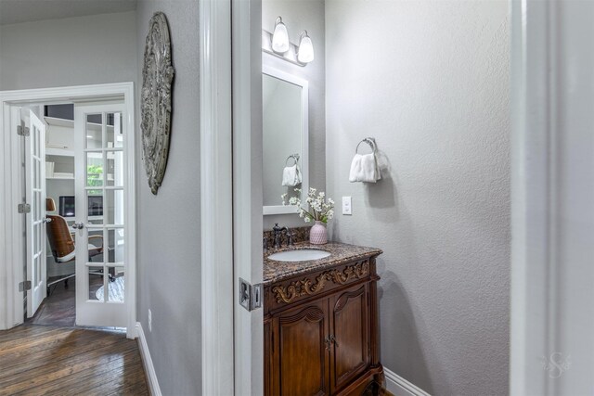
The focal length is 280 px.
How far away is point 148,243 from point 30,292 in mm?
1784

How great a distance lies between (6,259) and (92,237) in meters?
0.69

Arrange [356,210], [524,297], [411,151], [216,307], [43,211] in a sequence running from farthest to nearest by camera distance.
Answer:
[43,211] → [356,210] → [411,151] → [216,307] → [524,297]

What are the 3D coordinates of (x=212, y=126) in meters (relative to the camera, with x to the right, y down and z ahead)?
(-0.25, -0.21, 0.81)

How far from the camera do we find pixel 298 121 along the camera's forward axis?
81.5 inches

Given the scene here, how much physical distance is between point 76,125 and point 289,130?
1981 millimetres

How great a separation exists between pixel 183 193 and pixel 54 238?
326cm

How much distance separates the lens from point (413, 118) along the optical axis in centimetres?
167

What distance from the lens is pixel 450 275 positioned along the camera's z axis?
1515 millimetres

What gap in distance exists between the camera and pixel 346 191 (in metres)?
2.06

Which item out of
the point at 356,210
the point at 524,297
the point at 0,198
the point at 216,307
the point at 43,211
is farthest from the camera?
the point at 43,211

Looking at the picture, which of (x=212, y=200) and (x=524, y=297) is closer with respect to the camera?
(x=524, y=297)

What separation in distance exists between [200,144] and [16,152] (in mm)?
2678

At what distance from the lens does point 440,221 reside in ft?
5.11

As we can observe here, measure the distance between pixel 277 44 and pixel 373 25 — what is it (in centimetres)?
65

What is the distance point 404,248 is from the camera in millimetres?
1730

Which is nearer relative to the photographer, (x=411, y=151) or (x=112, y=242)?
(x=411, y=151)

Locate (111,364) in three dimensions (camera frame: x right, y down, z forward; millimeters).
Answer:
(-1334, 1197, 2014)

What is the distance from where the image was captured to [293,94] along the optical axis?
205 centimetres

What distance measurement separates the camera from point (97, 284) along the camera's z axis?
9.04ft

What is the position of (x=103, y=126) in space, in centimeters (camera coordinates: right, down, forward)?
(-172, -64, 249)

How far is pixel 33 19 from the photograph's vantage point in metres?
2.37

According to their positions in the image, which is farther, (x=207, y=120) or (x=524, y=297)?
(x=207, y=120)
